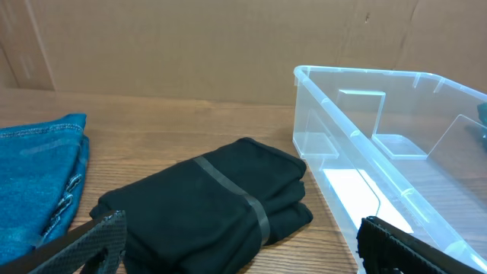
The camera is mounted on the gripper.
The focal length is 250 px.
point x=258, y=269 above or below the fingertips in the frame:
below
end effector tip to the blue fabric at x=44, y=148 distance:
0.353 meters
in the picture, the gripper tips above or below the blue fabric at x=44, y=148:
below
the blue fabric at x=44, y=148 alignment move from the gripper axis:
left 0.266 meters, down 0.084 meters
